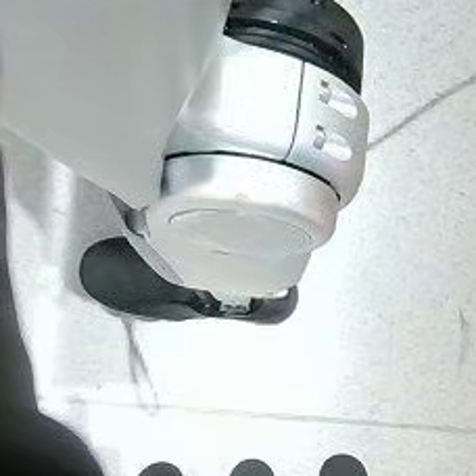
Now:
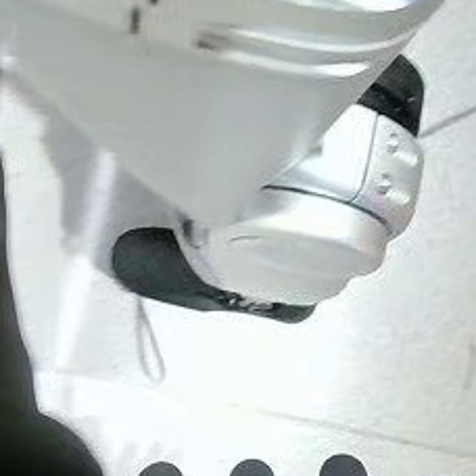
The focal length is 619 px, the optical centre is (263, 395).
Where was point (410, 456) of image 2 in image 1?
[410, 439]
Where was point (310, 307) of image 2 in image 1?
[284, 300]
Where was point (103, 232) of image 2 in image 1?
[68, 251]
